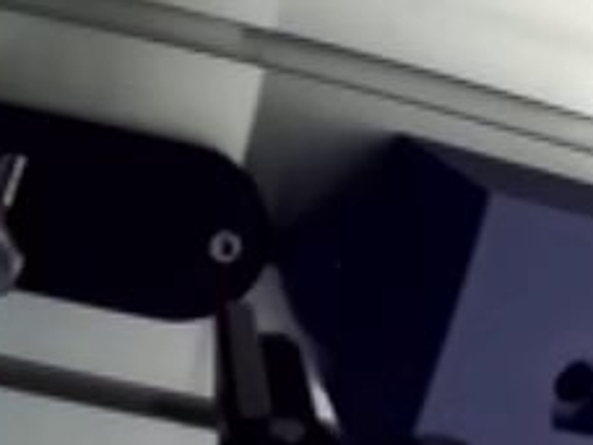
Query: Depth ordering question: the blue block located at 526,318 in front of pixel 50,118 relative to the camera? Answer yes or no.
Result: yes
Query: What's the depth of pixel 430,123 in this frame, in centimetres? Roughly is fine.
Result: 26 cm
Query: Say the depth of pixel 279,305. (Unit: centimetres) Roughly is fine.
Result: 27 cm
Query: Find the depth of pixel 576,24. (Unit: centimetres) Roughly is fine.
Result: 26 cm
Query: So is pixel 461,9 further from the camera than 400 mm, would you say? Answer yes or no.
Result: no
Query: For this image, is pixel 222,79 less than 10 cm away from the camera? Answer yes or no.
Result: no
